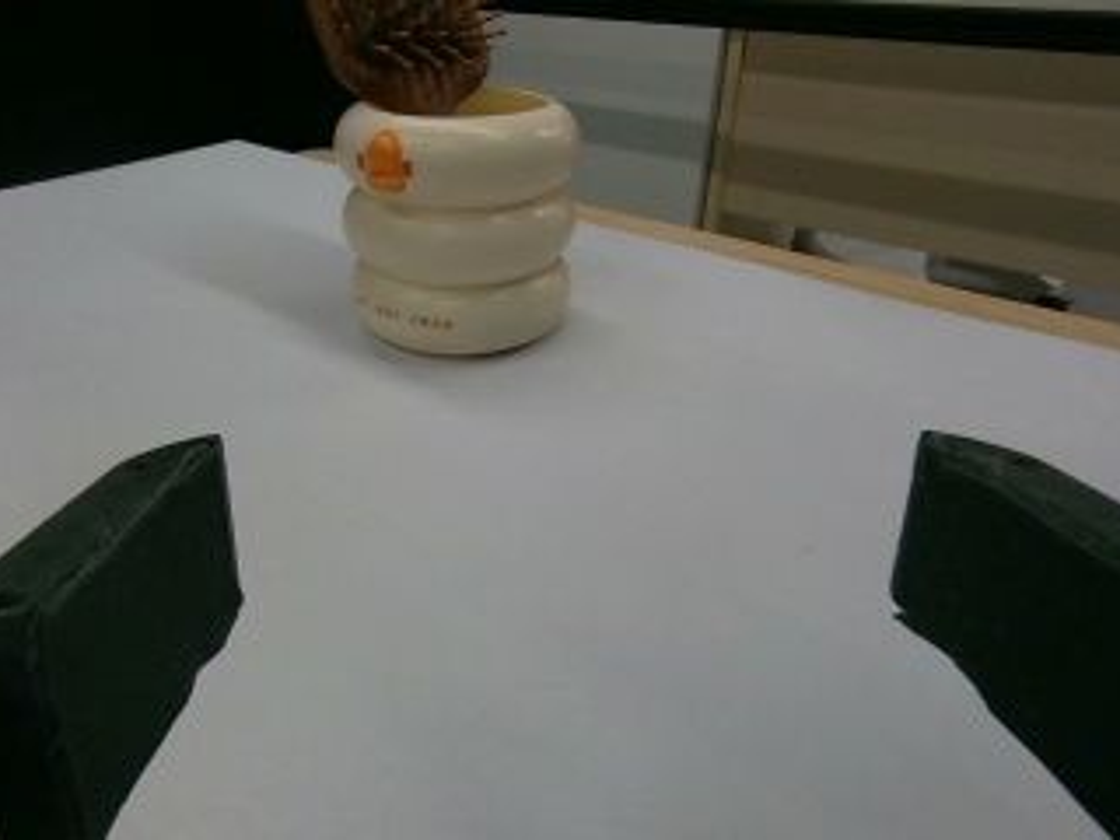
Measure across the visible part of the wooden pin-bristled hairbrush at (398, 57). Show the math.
Real span ≈ 6.7 cm
Edges: (327, 57), (488, 57)
Span in pixels = 488 - 327 = 161 px
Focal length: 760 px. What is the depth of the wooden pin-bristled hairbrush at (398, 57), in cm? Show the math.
Depth = focal length × real span / span in pixels = 760 × 6.7 / 161 = 31.6 cm
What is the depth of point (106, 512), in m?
0.073
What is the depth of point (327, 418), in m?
0.296
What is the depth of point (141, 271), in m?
0.420
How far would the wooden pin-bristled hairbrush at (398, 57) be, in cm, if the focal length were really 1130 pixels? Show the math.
Depth = focal length × real span / span in pixels = 1130 × 6.7 / 161 = 47.0 cm
